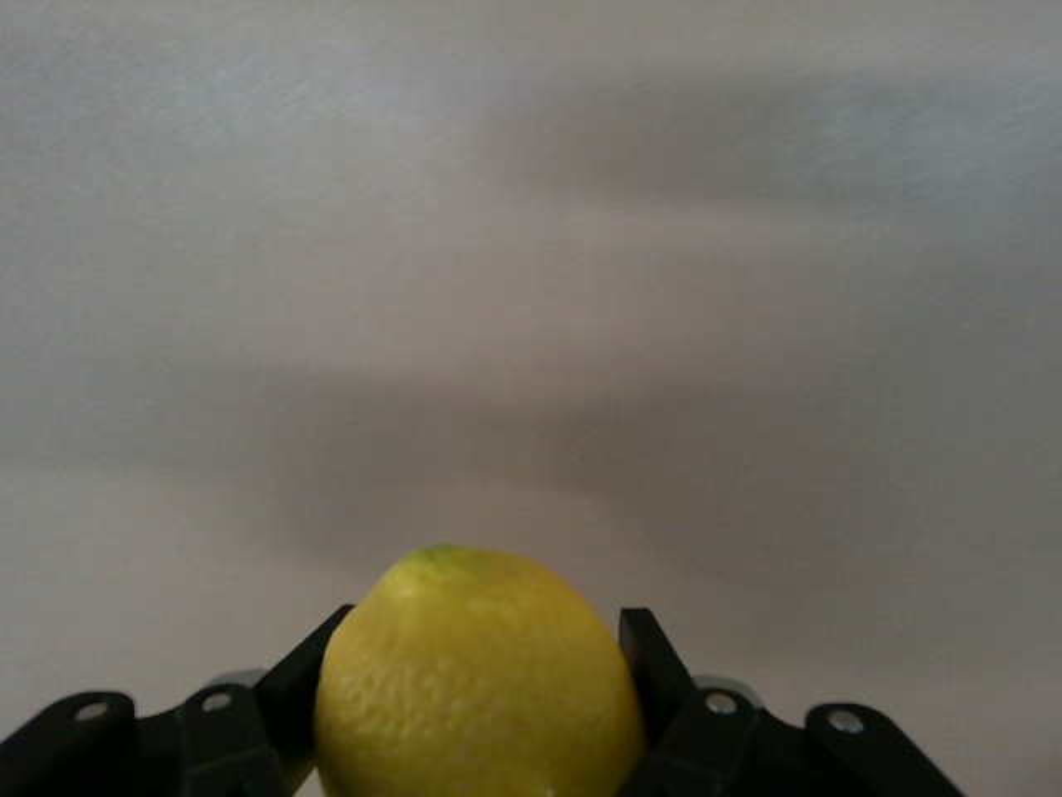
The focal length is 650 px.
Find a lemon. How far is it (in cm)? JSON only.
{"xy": [478, 678], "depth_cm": 10.5}
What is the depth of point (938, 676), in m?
0.284
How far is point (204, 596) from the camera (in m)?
0.269
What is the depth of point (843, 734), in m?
0.101
